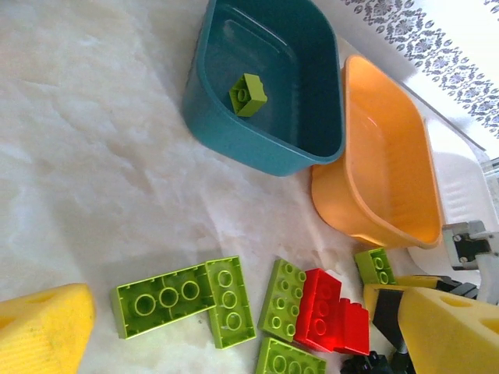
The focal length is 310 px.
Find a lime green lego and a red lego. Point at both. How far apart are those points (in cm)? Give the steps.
Lime green lego: at (248, 97), depth ≈ 30.8 cm
Red lego: at (316, 323), depth ≈ 25.8 cm
Offset in the image plane ≈ 21.4 cm
Depth offset = 30.8 − 25.8 = 5.0 cm
Straight-line distance = √(offset in the image plane² + depth offset²) = √(21.4² + 5.0²) = 22.0 cm
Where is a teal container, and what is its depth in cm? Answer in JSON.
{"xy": [277, 40], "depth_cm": 41.5}
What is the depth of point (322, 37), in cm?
39.0
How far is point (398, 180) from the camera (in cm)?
42.6
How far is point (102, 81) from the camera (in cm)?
25.8
